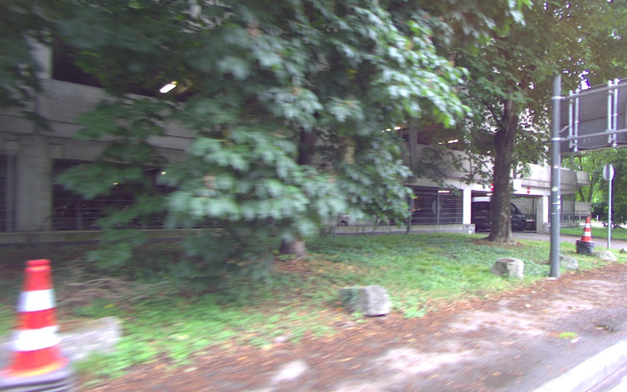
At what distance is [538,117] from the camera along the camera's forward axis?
14.4 metres

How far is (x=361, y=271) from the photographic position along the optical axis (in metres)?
7.41

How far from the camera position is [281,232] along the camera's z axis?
4.52 m

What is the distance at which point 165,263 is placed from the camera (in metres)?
7.30

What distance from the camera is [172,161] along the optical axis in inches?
198

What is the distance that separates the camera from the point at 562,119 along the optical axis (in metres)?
9.24

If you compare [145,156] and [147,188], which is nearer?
[145,156]

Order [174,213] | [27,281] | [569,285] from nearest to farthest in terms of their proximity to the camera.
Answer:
[174,213] → [27,281] → [569,285]

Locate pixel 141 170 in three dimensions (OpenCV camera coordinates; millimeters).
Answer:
(-2185, -317, 5625)

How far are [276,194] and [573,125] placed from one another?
7446 mm

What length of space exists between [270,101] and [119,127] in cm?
225

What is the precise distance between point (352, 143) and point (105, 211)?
3410 mm

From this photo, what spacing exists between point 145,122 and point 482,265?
276 inches

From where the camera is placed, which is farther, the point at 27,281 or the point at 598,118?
the point at 598,118

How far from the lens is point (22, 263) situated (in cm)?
694

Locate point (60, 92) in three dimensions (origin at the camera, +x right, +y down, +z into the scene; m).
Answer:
(-5.44, -2.16, 9.71)

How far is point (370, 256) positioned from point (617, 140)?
17.8 ft

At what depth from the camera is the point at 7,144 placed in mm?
9260

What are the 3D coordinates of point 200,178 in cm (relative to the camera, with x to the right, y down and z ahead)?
(-109, -17, 423)

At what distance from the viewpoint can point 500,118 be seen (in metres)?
13.2

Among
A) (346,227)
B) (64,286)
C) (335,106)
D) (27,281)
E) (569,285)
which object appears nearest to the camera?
(335,106)

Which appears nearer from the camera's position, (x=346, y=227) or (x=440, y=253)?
(x=440, y=253)

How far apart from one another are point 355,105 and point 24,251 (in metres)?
7.40
